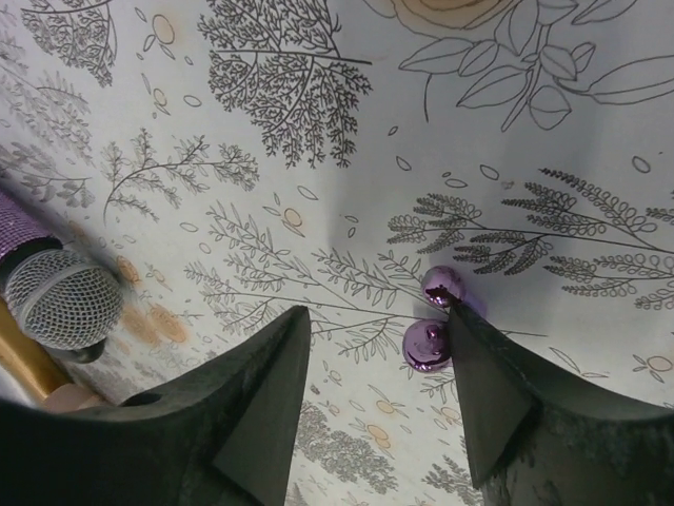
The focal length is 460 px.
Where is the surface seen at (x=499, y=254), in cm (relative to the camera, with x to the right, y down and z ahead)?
(4.6, 0.0, 12.6)

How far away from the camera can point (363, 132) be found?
0.426 feet

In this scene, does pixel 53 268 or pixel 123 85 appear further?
pixel 53 268

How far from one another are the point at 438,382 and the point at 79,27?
0.609ft

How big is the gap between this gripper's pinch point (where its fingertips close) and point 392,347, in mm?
33

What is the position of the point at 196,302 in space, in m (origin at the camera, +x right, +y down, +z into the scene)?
(-0.072, 0.025, 0.243)

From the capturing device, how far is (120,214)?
9.27 inches

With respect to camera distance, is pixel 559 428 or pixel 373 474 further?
pixel 373 474

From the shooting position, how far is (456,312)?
132mm

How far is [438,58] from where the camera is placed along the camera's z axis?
0.349 feet

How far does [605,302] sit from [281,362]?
3.39 inches

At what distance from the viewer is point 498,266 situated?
128mm

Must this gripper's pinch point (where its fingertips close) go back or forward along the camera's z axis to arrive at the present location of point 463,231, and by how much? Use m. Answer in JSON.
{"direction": "back", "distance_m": 0.020}

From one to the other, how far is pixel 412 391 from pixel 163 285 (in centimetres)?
14.7

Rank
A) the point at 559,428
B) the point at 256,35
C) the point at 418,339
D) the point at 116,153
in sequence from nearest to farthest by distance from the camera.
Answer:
the point at 559,428 < the point at 256,35 < the point at 418,339 < the point at 116,153

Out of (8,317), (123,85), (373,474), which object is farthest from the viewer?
(8,317)

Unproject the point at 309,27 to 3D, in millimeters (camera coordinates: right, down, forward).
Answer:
(-7, -59, 122)

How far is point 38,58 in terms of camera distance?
0.653 feet

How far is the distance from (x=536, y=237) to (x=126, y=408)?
0.329ft

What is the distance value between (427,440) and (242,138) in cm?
14.8

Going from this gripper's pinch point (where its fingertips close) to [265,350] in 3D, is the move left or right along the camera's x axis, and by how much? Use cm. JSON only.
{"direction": "left", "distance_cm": 3.0}

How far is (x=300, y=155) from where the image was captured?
0.485ft

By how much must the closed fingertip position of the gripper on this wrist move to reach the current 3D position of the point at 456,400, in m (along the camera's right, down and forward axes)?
(0.032, 0.037, 0.024)

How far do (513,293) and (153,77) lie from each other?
0.466 feet

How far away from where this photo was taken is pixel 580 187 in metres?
0.104

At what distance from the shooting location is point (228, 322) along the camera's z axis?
238 millimetres

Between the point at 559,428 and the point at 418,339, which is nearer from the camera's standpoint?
the point at 559,428
